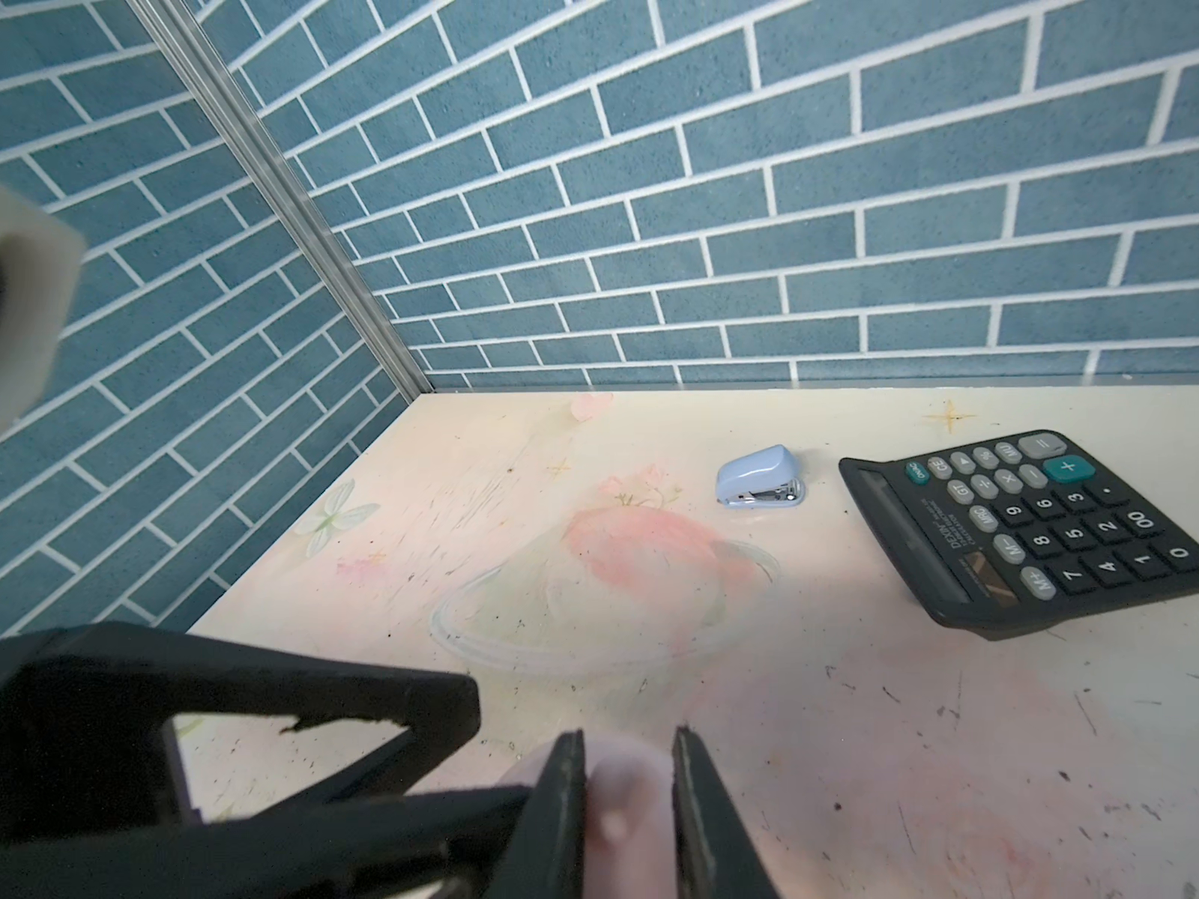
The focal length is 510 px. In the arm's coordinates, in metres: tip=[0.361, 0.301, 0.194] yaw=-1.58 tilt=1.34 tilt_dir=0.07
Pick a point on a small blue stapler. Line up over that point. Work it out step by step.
Small blue stapler: at (757, 482)
Going straight down, the gripper lands: below the picture
Offset right in the picture ≈ 0.047 m
Offset up in the picture ≈ 0.230 m
Picture right, in the arm's axes = (cos(yaw), sin(yaw)) = (cos(-1.58), sin(-1.58)) = (-0.009, -1.000)
Picture up, in the arm's axes = (-sin(yaw), cos(yaw)) = (1.000, -0.009)
Move = offset right × picture right + offset up × picture up = 0.047 × (-0.009, -1.000) + 0.230 × (1.000, -0.009) = (0.230, -0.049) m
Target = tip + move = (0.361, 0.301) + (0.230, -0.049) = (0.591, 0.252) m
Length of the move = √(0.230² + (-0.049)²) = 0.235 m
Lined up to begin with (within 0.02 m)? 0.235 ≥ 0.02, so no
